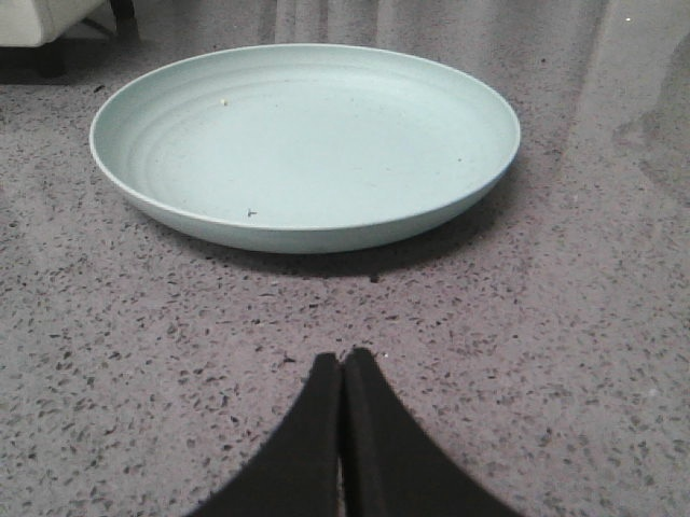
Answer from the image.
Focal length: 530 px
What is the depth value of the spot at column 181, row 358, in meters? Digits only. 0.172
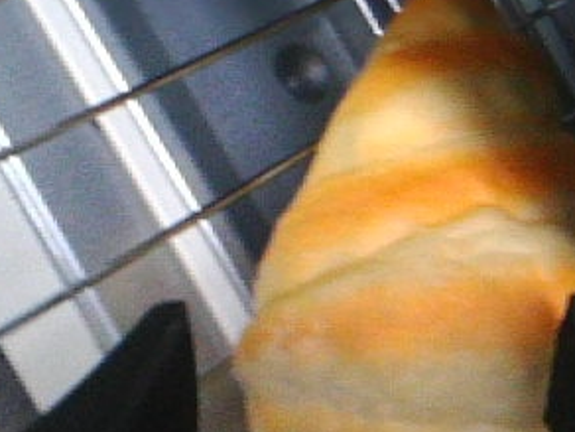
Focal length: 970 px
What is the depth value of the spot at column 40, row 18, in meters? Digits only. 0.196
